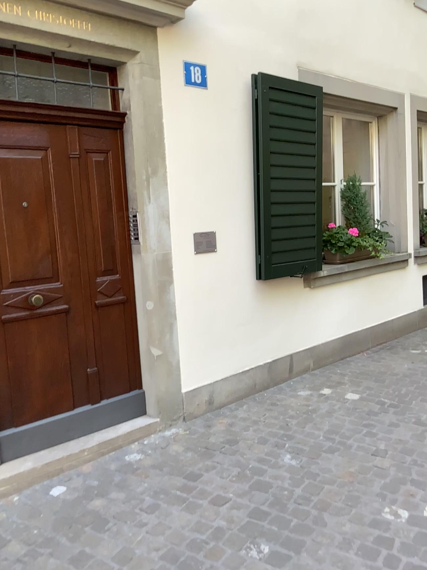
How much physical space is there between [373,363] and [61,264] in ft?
9.47

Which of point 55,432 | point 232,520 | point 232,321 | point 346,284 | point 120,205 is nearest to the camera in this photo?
point 232,520

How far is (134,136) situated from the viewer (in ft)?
10.8

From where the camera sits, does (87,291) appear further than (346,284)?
No

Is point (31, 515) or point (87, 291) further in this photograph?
point (87, 291)

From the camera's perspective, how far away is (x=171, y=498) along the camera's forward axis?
2.65 metres

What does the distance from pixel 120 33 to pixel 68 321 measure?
174 centimetres

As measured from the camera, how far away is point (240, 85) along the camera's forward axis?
3.77 meters

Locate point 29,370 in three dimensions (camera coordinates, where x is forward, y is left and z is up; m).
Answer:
(3.03, 1.06, -0.49)

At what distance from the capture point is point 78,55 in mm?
3042

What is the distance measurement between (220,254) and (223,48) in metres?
1.45

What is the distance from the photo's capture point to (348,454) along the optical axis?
3.02 metres

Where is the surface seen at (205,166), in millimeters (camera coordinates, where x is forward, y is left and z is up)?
(3623, 52, 824)

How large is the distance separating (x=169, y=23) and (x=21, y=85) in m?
1.03

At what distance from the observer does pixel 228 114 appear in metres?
3.72

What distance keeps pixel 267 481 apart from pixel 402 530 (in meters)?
0.70

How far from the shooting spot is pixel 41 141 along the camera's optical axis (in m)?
2.98

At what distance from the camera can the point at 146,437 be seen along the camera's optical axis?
3.34 meters

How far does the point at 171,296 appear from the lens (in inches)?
136

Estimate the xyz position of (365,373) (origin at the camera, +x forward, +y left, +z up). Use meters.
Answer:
(4.38, -1.27, -0.73)

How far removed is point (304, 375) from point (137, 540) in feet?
7.82

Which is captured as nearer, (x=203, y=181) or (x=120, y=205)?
(x=120, y=205)

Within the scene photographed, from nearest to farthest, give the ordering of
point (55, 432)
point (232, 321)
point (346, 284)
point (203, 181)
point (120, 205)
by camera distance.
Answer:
point (55, 432) < point (120, 205) < point (203, 181) < point (232, 321) < point (346, 284)
